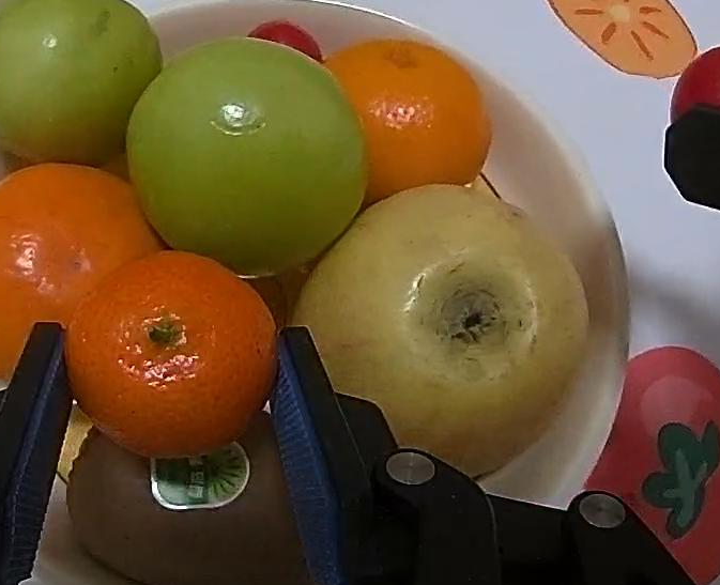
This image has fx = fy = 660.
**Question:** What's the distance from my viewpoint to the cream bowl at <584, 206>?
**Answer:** 0.191 m.

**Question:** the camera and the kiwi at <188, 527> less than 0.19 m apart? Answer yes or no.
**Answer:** Yes.

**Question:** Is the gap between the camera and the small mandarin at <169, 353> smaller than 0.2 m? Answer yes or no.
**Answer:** Yes.

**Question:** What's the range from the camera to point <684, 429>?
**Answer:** 0.202 m.

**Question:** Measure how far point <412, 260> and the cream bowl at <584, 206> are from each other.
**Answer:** 0.082 m.

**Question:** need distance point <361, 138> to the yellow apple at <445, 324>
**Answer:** 0.046 m.

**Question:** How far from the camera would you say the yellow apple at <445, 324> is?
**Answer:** 0.133 m.

